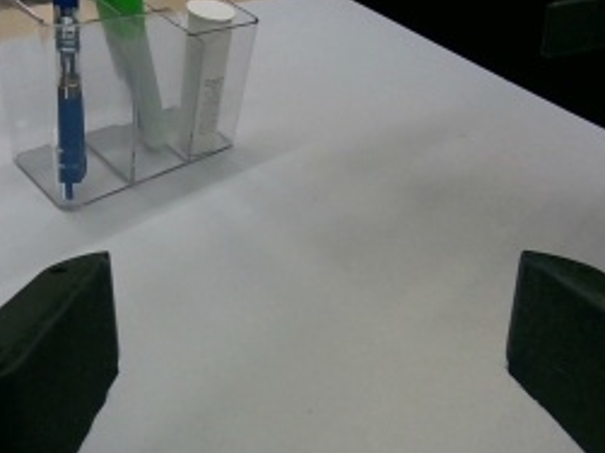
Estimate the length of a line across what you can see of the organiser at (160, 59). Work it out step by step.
Physical span ~ 13.2 cm
Edge pixels: (4, 94), (249, 53)
Apparent span = sqrt((249 - 4)**2 + (94 - 53)**2) = 248 px
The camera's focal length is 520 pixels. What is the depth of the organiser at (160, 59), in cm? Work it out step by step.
Depth = focal length * physical span / apparent span = 520 * 13.2 / 248 = 27.7 cm
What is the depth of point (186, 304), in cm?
24.8
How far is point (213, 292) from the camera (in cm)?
25.6
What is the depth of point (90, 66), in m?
0.230
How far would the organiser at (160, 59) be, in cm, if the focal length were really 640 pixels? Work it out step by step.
Depth = focal length * physical span / apparent span = 640 * 13.2 / 248 = 34.1 cm
